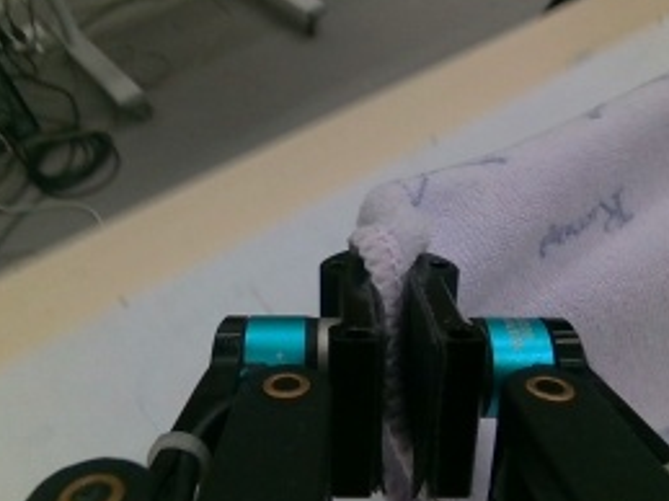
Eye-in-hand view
- depth of the spot at <339, 73>: 148.1 cm
- the spot at <151, 300> z distance from camera: 28.2 cm
- camera-to-spot at <89, 417> distance: 24.4 cm
- Distance (the spot at <339, 73>, the spot at <151, 300>): 129.8 cm
- estimated depth of the spot at <47, 445>: 23.7 cm
- measured depth of the spot at <148, 112>: 144.5 cm
- distance camera to the spot at <195, 96>: 147.3 cm
